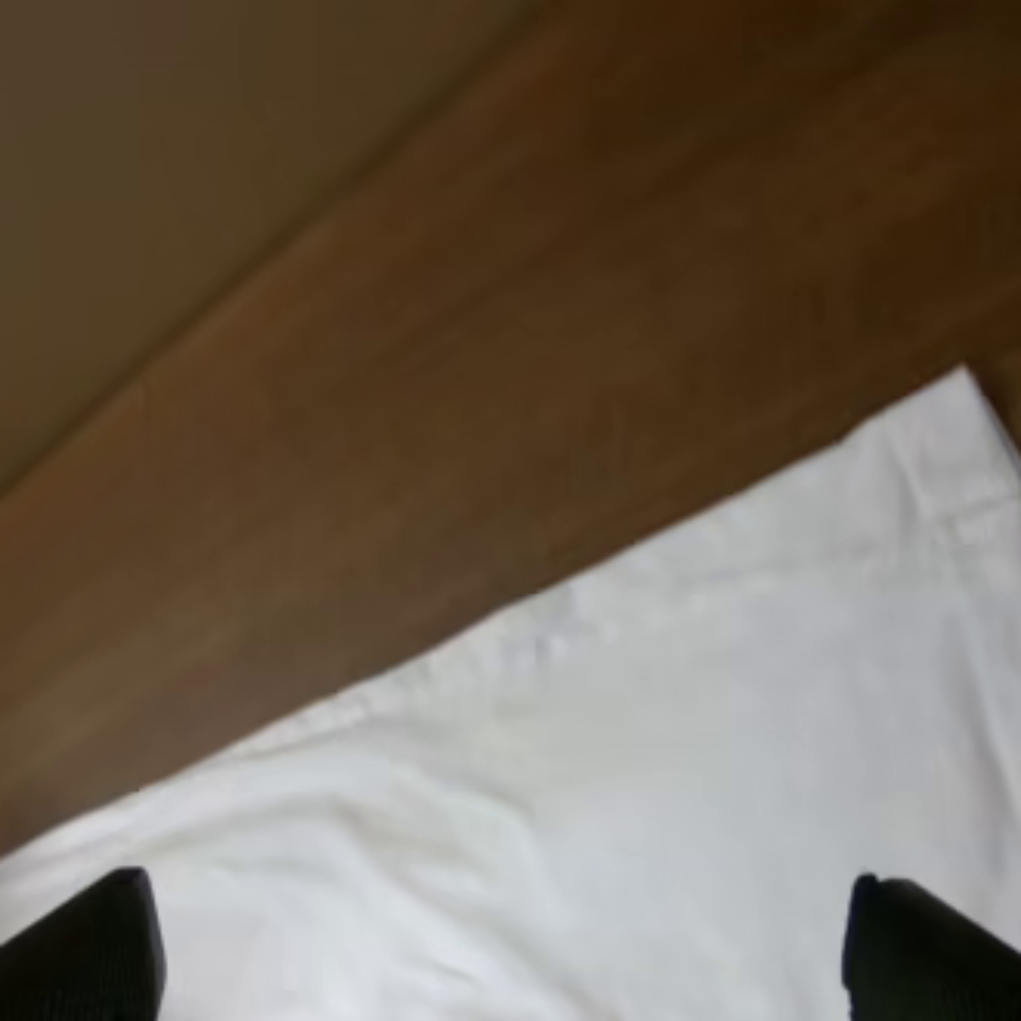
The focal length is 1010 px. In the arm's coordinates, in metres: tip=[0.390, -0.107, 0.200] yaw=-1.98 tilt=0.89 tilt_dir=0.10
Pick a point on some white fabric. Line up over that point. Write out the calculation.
White fabric: pixel (505, 870)
Where the gripper would land: (941, 899)
Offset right in the image ≈ -0.138 m
Offset up in the image ≈ 0.009 m
Image right, in the arm's axes = (cos(yaw), sin(yaw)) = (cos(-1.98), sin(-1.98)) = (-0.398, -0.917)
Image up, in the arm's axes = (-sin(yaw), cos(yaw)) = (0.917, -0.398)
Move = offset right × image right + offset up × image up = -0.138 × (-0.398, -0.917) + 0.009 × (0.917, -0.398) = (0.063, 0.123) m
Target = tip + move = (0.390, -0.107) + (0.063, 0.123) = (0.453, 0.016) m
Length of the move = √(0.063² + 0.123²) = 0.138 m
Already lined up (within 0.02 m)? 0.138 ≥ 0.02, so no
